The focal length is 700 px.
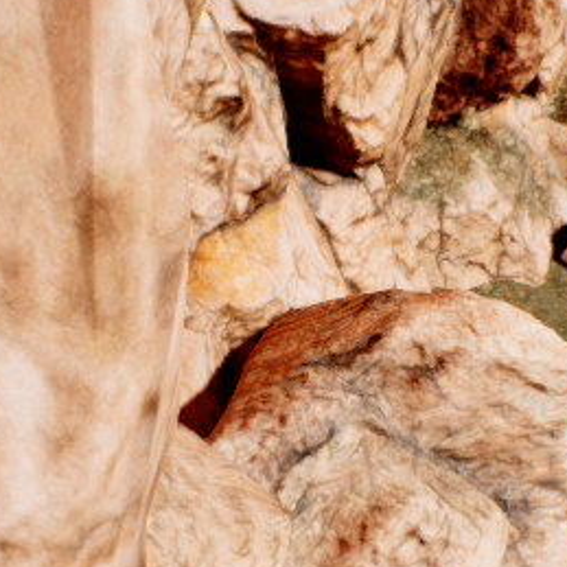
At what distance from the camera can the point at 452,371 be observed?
8.31m

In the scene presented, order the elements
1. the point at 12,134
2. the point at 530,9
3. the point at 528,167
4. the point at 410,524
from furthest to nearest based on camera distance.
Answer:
the point at 528,167 > the point at 530,9 > the point at 410,524 > the point at 12,134

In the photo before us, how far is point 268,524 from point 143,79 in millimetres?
2871

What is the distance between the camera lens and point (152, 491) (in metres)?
3.94

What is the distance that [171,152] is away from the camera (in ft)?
10.2

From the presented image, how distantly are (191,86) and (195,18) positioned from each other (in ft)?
2.80

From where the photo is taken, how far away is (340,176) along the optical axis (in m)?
12.5

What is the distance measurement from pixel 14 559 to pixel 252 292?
737 centimetres

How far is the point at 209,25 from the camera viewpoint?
30.5ft

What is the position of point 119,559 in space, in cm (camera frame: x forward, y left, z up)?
(346, 81, -138)

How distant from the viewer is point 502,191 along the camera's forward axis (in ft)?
65.3

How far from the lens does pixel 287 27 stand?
1003 centimetres

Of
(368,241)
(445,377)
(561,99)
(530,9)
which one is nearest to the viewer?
(445,377)

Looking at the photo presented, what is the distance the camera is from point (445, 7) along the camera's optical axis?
1263 centimetres

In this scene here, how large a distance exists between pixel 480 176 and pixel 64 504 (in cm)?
1808

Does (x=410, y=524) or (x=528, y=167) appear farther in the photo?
(x=528, y=167)

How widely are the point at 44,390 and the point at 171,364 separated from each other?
0.76 metres

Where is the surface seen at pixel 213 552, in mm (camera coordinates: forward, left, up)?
(4080, 404, -1597)

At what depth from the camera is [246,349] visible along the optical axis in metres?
10.3

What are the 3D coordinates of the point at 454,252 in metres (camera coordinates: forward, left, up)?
(19.51, -4.84, 0.81)

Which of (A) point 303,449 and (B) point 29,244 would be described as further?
(A) point 303,449

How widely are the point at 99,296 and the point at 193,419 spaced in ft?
22.3

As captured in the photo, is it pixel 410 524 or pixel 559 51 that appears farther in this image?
pixel 559 51
